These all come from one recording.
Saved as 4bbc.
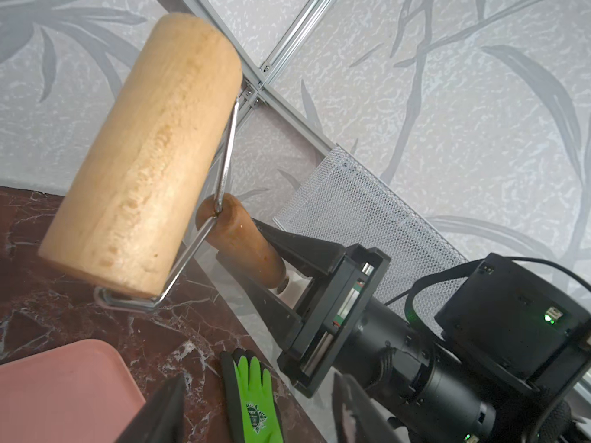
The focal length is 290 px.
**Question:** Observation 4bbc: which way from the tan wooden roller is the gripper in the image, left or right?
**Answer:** right

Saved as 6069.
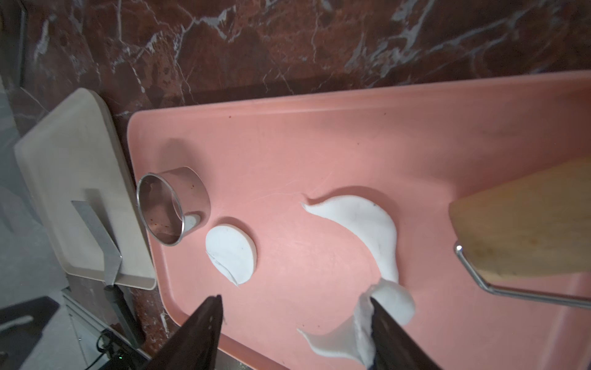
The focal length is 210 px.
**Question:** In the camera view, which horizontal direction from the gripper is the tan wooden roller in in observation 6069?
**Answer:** right

